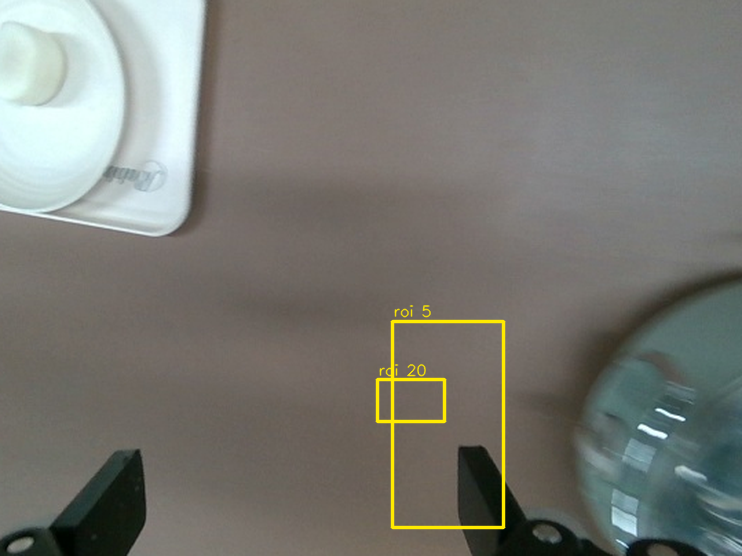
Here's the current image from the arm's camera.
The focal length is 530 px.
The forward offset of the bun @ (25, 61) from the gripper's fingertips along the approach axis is 0.278 m.
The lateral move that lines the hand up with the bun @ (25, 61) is 0.232 m to the left.
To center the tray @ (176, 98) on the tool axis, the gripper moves 0.116 m to the left and 0.162 m up.
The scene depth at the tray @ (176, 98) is 0.430 m.
